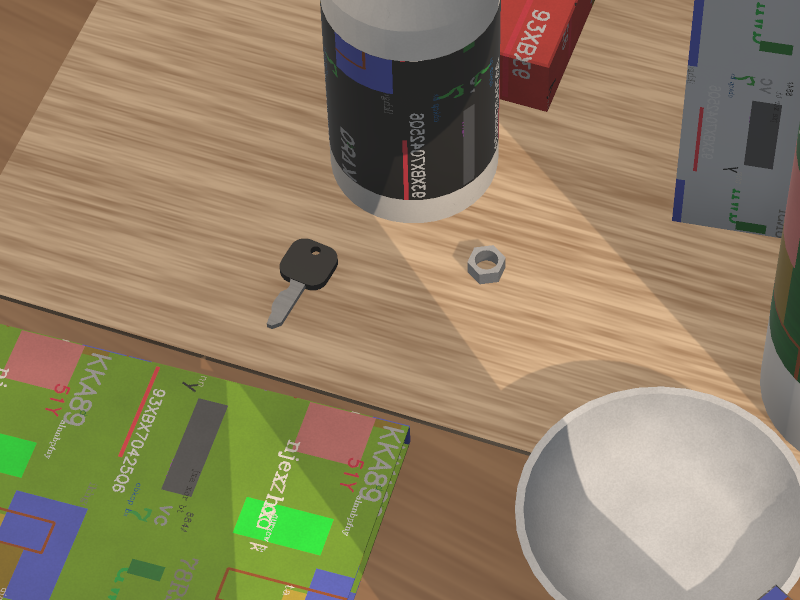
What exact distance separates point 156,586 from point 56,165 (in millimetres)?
201

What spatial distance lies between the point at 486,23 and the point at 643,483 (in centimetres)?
17.5

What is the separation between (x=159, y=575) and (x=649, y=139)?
0.889 feet

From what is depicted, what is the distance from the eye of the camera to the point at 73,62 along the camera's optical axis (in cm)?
112.7

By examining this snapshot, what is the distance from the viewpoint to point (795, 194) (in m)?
0.92

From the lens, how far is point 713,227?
1072 mm

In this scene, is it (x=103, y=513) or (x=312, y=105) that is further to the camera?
(x=312, y=105)

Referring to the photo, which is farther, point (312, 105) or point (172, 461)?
point (312, 105)

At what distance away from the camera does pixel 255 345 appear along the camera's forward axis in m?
1.05

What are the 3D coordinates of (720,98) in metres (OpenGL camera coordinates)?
(0.116, 0.073, -1.008)

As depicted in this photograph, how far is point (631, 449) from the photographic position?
100.5cm

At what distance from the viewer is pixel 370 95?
1.02 metres

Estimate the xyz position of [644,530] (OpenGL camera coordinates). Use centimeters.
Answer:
(8.7, -8.2, -99.2)

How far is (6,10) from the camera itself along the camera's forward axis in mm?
1147

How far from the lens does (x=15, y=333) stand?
1040mm

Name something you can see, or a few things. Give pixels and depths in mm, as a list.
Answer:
- bowl (660, 501): 999 mm

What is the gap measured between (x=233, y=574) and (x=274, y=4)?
10.72 inches

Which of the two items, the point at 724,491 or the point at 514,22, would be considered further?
the point at 514,22
